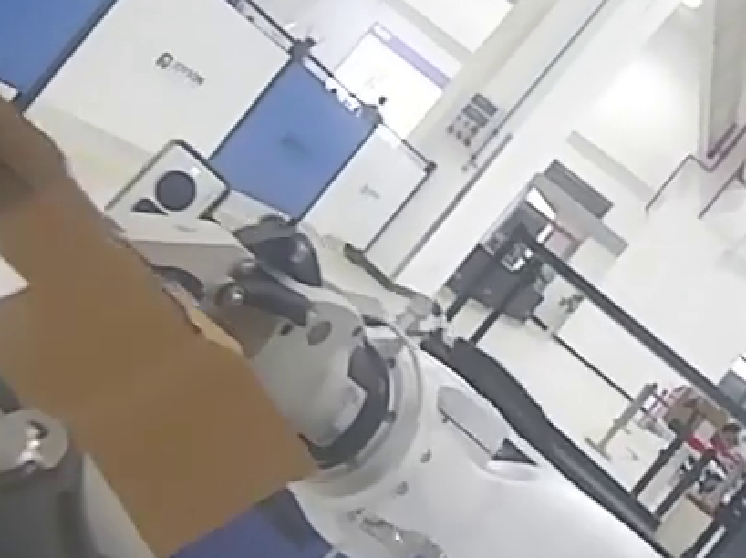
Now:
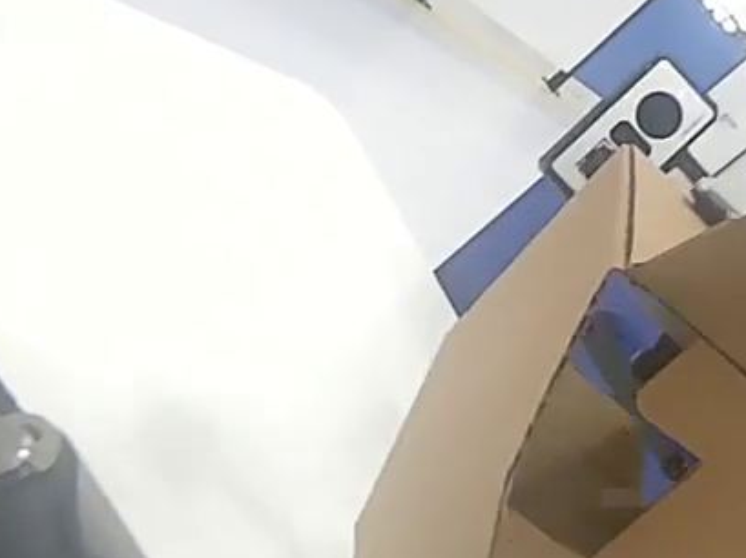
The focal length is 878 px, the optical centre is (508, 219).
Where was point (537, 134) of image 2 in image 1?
hidden
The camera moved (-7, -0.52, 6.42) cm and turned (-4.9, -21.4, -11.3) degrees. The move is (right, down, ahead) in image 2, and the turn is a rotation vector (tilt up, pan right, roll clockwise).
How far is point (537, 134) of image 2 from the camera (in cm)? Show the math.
In image 1: hidden, so can't triangulate
Estimated depth ≈ 448.3 cm
